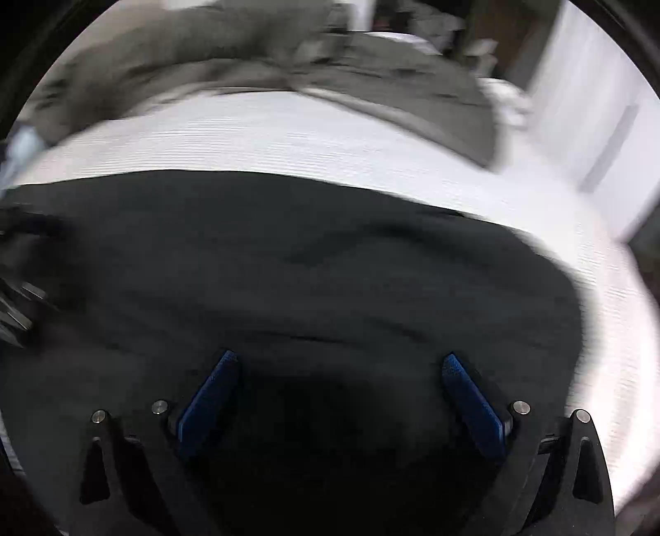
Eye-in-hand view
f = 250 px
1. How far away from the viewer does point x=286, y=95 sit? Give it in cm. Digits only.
36.1
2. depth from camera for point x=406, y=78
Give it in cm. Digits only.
37.7
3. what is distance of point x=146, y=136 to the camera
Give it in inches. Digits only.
9.8
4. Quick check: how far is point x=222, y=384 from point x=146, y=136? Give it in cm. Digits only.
39.1
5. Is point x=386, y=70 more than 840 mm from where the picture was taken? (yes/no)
no
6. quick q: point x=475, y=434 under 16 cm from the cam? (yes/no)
yes
